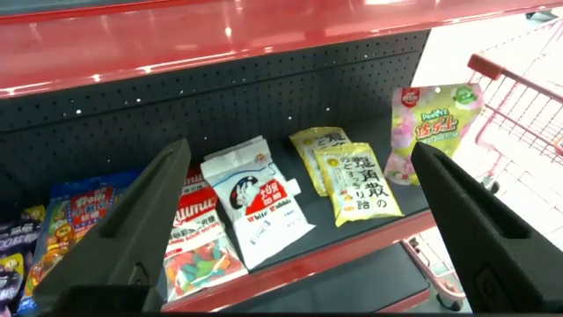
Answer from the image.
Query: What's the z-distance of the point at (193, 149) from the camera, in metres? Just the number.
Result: 0.615
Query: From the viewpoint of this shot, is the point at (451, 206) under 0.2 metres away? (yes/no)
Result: yes
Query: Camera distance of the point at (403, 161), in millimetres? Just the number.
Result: 569
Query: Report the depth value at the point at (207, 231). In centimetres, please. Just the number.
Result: 48.2
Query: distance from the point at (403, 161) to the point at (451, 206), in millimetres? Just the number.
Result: 503
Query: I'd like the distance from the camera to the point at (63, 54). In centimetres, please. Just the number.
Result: 16.2
